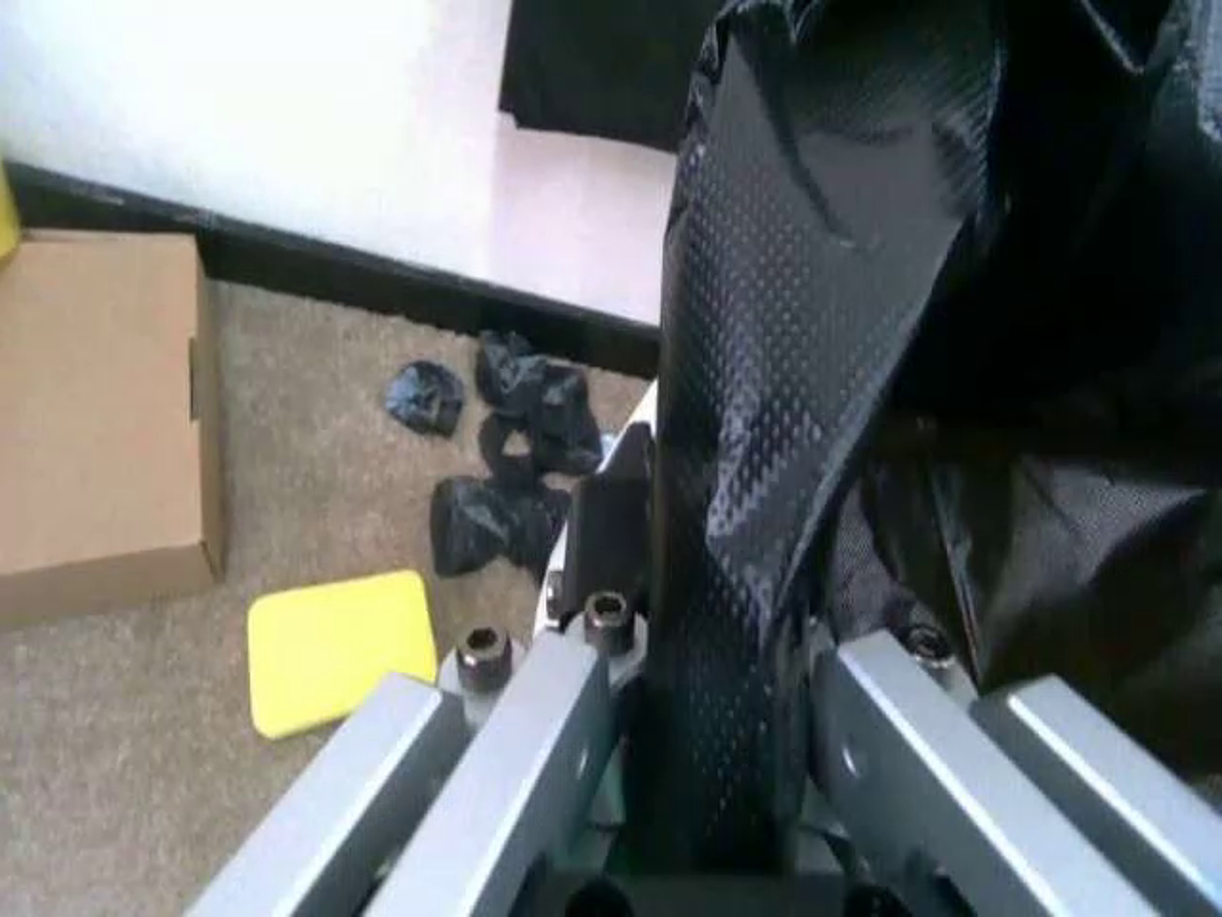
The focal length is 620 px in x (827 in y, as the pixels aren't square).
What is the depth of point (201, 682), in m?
0.39
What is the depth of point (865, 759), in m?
0.08
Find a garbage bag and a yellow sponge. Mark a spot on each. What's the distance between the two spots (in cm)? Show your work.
Garbage bag: pixel (426, 392), depth ≈ 52.4 cm
Yellow sponge: pixel (325, 640), depth ≈ 40.1 cm
Gap across the image ≈ 13.5 cm
Depth gap = 52.4 - 40.1 = 12.3 cm
Distance = √(gap across the image² + depth gap²) = √(13.5² + 12.3²) = 18.3 cm
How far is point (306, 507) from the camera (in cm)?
45.7
